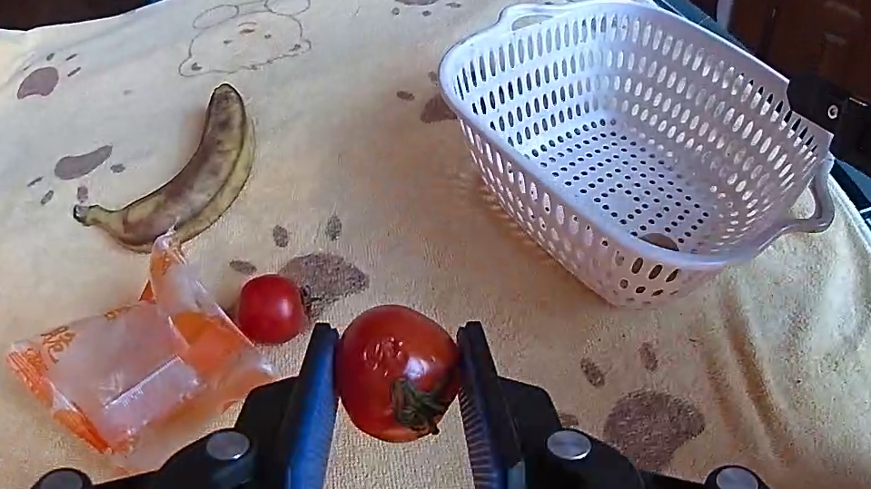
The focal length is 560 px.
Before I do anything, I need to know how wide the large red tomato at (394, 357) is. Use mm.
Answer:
26 mm
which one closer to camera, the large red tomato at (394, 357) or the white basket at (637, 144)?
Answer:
the large red tomato
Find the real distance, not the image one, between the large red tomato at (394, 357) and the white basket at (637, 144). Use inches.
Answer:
10.0 in
